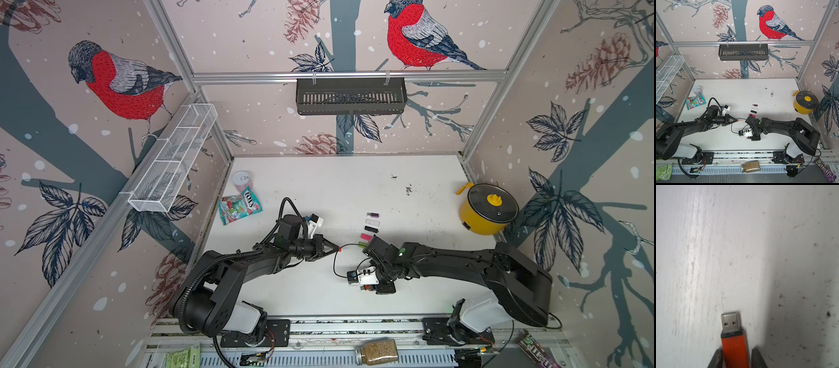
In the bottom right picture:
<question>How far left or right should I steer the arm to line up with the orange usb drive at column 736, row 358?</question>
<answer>Estimate: 1 mm left.</answer>
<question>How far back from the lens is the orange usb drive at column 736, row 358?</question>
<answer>It's 90 mm away.</answer>
